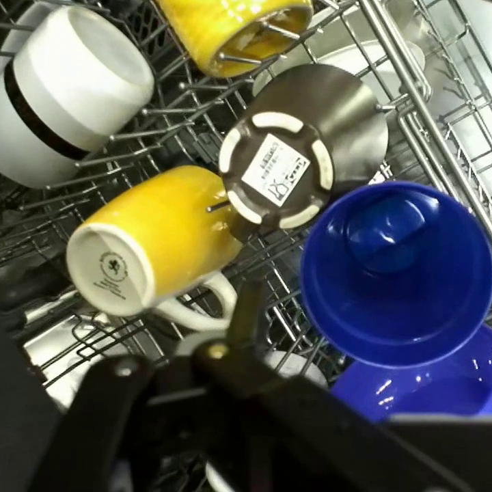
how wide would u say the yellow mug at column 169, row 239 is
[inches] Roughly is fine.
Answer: Approximately 4 in
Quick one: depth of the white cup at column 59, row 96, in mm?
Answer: Approximately 326 mm
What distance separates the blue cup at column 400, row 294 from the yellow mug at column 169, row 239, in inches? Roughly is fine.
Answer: Approximately 6 in
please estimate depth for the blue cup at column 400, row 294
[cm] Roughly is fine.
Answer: Approximately 33 cm
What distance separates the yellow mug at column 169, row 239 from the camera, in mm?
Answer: Approximately 290 mm
